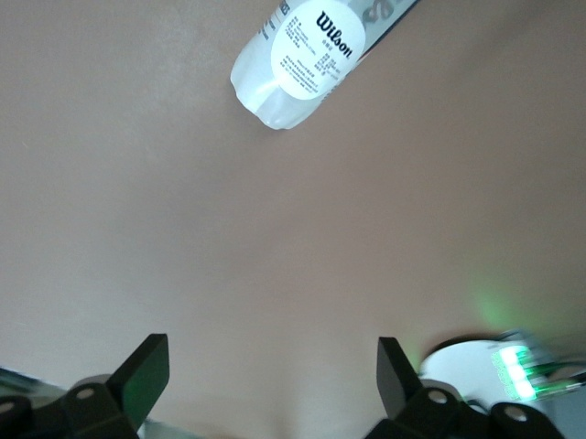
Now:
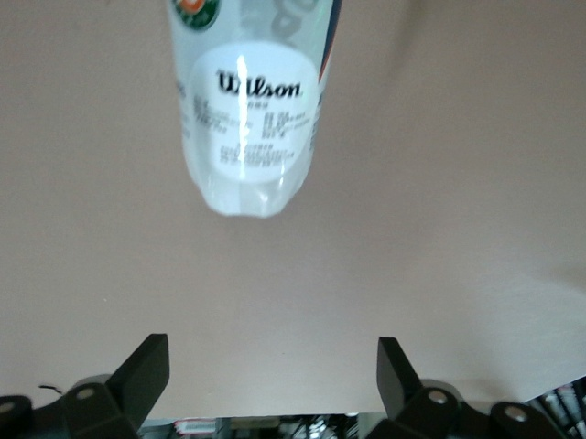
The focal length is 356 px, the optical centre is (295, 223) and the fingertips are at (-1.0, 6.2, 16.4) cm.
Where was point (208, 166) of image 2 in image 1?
[266, 64]
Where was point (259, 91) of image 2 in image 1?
[333, 38]
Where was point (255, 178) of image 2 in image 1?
[289, 90]
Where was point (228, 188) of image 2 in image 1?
[265, 86]
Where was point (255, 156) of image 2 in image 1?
[301, 75]
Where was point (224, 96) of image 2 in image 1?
[315, 27]
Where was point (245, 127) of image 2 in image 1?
[311, 53]
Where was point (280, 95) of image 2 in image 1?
[341, 49]
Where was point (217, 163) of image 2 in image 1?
[277, 63]
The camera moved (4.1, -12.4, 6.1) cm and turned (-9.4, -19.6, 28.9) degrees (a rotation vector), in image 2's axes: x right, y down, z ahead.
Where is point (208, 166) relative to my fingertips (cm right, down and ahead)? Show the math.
In image 1: (266, 64)
Lens distortion: small
Corrected for the turn = (266, 64) rotated by (9.4, 19.6, -28.9) degrees = (291, -2)
Disparity in y = -2 - 166 = -168 px
Pixels from centre = -2 - 223 = -225 px
Depth = (focal length · move down - pixels from centre · move ahead) / disparity = (356 · (-12.4) - (-225) · 6.1) / (-168) = (-4414.4 - (-1372.5)) / (-168) = -3041.9 / (-168) = 18.1 cm
Right of the camera = (x - centre x) · depth / focal length = (208 - 295) · 18.1 / 356 = -4.4 cm
Down from the camera = (y - centre y) · depth / focal length = (166 - 223) · 18.1 / 356 = -2.9 cm
Offset = (right, down, depth) - fingertips = (-4.4, -2.9, 18.1) - (-1.0, 6.2, 16.4) = (-3.4, -9.1, 1.7) cm
Would closing now pinch that exact spot? no
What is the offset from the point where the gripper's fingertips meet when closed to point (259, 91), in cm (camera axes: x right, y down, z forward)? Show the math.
In image 1: (333, 38)
Lens distortion: small
Corrected for the turn = (333, 38) rotated by (9.4, 19.6, -28.9) degrees = (340, -82)
Disparity in y = -82 - 91 = -173 px
Pixels from centre = -82 - 223 = -305 px
Depth = (focal length · move down - pixels from centre · move ahead) / disparity = (356 · (-12.4) - (-305) · 6.1) / (-173) = (-4414.4 - (-1860.5)) / (-173) = -2553.9 / (-173) = 14.8 cm
Right of the camera = (x - centre x) · depth / focal length = (259 - 295) · 14.8 / 356 = -1.5 cm
Down from the camera = (y - centre y) · depth / focal length = (91 - 223) · 14.8 / 356 = -5.5 cm
Offset = (right, down, depth) - fingertips = (-1.5, -5.5, 14.8) - (-1.0, 6.2, 16.4) = (-0.5, -11.7, -1.6) cm
Would closing now pinch that exact spot? no
